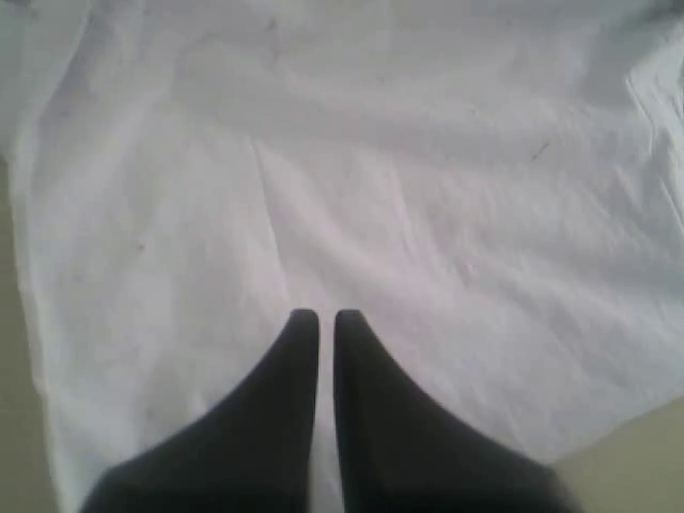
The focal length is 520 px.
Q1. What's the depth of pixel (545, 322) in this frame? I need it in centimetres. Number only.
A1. 28.4

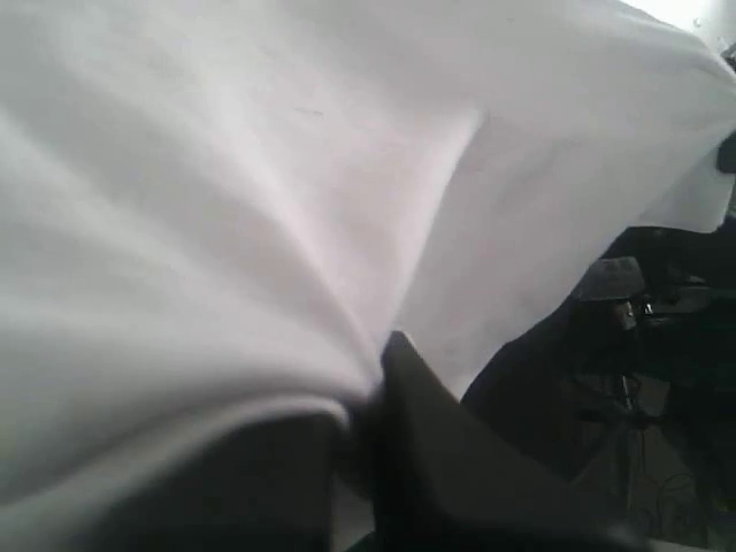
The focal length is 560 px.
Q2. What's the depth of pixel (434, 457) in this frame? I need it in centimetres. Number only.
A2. 7.4

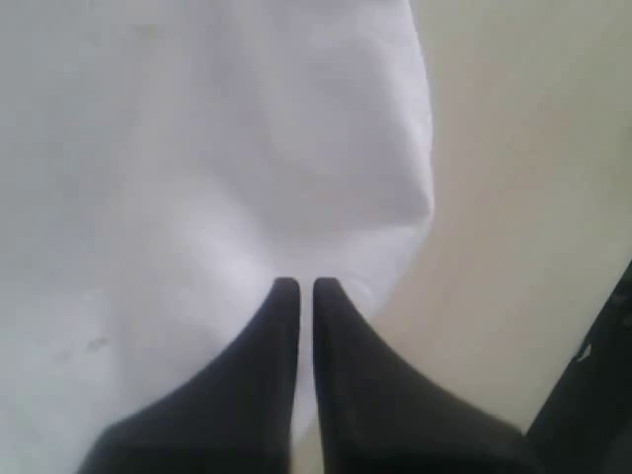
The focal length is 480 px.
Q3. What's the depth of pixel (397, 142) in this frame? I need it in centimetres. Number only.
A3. 19.8

